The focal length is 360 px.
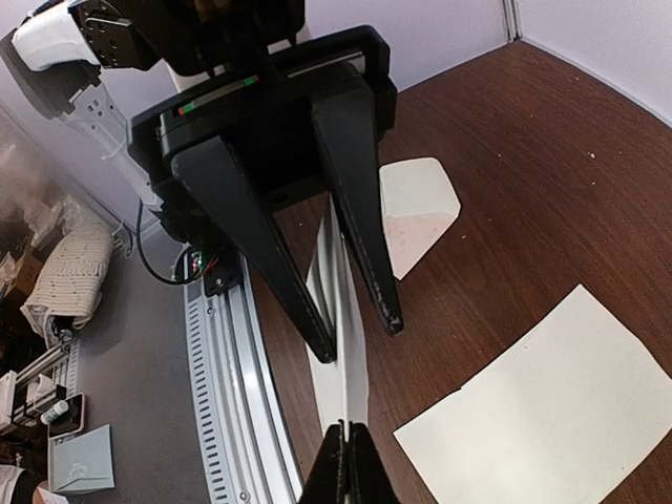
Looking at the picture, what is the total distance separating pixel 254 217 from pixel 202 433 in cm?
41.8

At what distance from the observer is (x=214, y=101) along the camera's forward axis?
105 mm

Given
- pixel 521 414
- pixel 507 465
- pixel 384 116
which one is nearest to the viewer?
pixel 384 116

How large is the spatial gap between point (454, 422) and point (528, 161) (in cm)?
36.0

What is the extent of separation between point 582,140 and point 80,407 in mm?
963

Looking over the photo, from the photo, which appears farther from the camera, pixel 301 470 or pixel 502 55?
pixel 502 55

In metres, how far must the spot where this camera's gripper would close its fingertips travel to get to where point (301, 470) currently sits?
0.307

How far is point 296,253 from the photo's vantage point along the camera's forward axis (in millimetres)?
511

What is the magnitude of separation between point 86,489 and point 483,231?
2.407ft

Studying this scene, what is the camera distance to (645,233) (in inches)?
12.65

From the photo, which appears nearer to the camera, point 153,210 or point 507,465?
point 507,465

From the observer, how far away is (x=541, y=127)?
47.0 centimetres

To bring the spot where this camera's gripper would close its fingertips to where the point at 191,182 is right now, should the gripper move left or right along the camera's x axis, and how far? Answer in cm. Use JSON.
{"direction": "left", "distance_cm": 4.6}

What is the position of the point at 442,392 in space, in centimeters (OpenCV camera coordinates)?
(10.3, 14.4, 33.2)

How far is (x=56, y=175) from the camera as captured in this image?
564mm

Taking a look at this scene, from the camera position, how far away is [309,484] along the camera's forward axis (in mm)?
63

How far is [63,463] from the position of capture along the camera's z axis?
0.439 m

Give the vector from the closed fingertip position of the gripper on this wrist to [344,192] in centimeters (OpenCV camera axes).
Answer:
(0.0, -7.1, 1.1)

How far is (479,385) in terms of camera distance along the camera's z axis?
32.0 cm

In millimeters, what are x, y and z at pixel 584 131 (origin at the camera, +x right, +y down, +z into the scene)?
(371, -180, 435)

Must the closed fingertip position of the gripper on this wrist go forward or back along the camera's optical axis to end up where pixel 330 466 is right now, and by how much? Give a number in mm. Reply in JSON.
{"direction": "back", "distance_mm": 23}

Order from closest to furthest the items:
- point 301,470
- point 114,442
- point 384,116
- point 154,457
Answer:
1. point 384,116
2. point 301,470
3. point 154,457
4. point 114,442

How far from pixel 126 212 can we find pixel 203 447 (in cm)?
54.7

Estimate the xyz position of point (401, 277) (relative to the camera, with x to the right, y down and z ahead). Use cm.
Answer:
(7.3, 3.4, 42.4)

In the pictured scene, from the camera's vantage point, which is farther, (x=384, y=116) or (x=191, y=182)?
(x=384, y=116)

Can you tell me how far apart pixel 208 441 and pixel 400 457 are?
24.5 centimetres

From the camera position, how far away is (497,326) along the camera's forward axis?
34.8 cm
